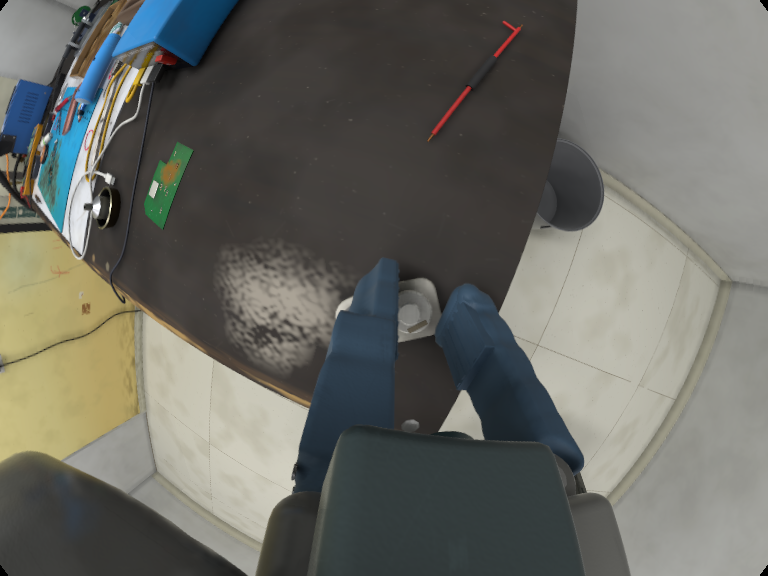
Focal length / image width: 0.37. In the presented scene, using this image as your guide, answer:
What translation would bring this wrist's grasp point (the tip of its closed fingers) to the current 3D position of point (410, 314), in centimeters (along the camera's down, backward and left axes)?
(1.5, -0.6, -1.1)

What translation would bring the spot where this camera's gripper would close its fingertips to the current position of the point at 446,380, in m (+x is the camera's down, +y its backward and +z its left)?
(0.060, -0.024, -0.036)

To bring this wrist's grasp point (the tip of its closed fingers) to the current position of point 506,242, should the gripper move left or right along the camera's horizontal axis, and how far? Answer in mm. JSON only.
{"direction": "right", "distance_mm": 69}

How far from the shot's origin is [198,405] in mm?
1192

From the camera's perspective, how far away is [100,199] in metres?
0.185

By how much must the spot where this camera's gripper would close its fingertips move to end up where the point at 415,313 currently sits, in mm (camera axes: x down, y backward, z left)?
(14, -5, -13)

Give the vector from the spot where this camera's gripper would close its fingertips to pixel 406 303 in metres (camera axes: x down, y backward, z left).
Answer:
(0.009, -0.006, -0.008)

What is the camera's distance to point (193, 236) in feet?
0.629

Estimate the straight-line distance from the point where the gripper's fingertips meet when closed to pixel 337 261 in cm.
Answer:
4.4

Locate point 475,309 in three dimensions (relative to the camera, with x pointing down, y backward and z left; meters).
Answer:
(0.010, -0.126, -0.042)

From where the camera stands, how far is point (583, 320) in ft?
2.785

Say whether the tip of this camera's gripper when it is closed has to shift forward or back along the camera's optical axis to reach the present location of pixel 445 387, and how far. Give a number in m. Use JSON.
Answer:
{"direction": "forward", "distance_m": 0.024}

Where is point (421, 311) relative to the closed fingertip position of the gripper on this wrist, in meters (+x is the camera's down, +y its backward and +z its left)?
(0.013, -0.009, -0.017)

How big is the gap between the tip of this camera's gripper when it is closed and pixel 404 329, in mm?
28

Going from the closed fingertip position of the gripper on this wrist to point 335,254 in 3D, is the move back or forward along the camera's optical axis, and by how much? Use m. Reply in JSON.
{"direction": "forward", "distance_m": 0.024}

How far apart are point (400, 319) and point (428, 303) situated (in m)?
0.018

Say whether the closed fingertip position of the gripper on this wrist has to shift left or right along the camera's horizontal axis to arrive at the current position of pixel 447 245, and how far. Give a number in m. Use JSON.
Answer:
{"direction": "right", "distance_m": 0.033}

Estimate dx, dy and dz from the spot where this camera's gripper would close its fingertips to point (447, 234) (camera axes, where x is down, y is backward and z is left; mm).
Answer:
(-31, -12, -33)

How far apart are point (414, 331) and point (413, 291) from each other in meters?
0.023

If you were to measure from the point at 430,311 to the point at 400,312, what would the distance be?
1.7 cm
